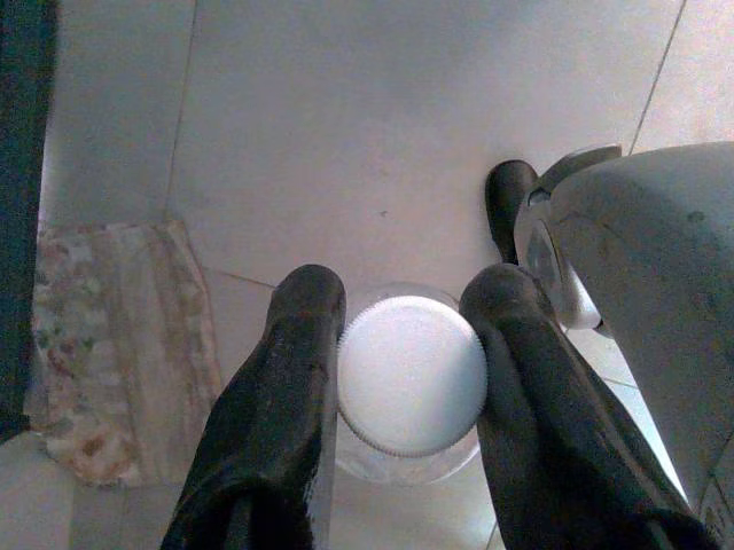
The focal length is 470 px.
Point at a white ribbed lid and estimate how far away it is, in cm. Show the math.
Location: (412, 374)
Endpoints: (412, 296), (412, 457)
Span in pixels = 457 - 296 = 161 px
Actual span ≈ 2.8 cm
Distance from the camera = focal length · actual span / span in pixels = 470 · 2.8 / 161 = 8.2 cm
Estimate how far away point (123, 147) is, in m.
0.64
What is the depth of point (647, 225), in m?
0.16
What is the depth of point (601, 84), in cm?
55.8
